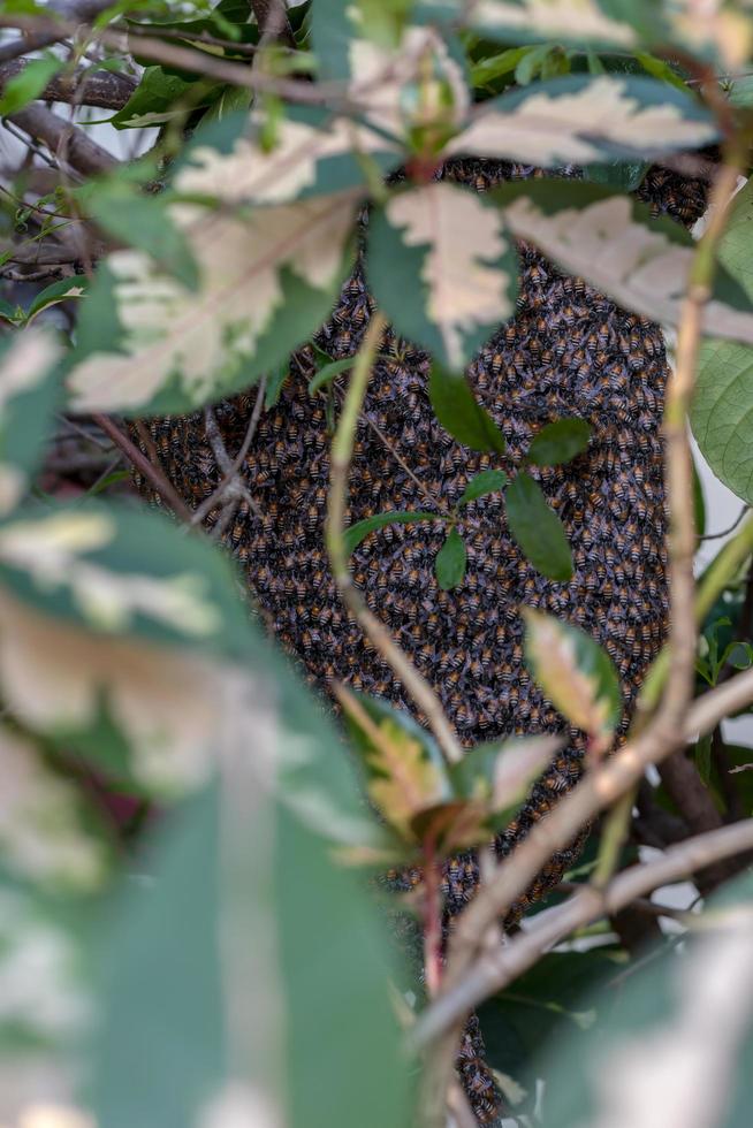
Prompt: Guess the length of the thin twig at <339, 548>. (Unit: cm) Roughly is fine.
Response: about 17 cm

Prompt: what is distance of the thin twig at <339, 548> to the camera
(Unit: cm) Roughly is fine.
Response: about 62 cm

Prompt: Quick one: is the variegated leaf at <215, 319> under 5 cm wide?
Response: no

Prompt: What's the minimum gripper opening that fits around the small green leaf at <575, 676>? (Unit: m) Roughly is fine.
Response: about 0.03 m

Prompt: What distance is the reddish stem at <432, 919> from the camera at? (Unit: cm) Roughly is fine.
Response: about 61 cm

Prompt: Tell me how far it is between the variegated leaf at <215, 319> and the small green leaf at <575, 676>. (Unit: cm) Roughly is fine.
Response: about 19 cm

